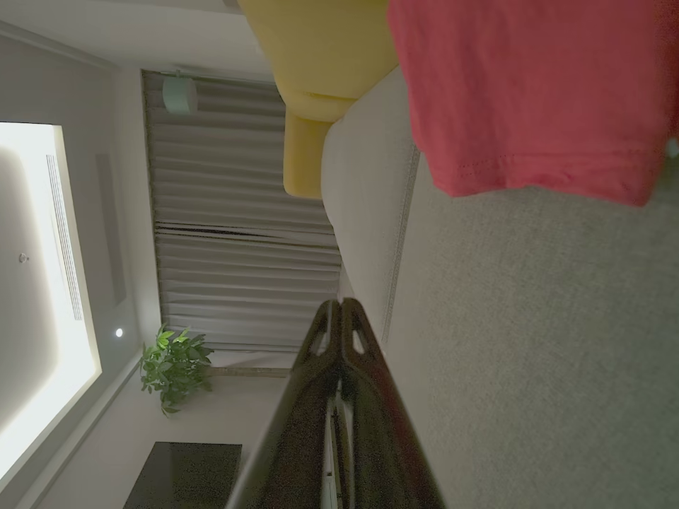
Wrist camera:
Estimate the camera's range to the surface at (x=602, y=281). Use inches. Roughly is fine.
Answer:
Around 5in.
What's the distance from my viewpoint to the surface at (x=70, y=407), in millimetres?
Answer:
Around 2573mm.
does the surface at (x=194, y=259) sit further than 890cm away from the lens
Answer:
No.
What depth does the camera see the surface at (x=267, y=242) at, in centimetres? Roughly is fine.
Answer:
Around 383cm.
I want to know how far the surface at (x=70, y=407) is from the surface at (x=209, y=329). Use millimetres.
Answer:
Around 1624mm.
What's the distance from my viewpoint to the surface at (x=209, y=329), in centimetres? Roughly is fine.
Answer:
Around 406cm.
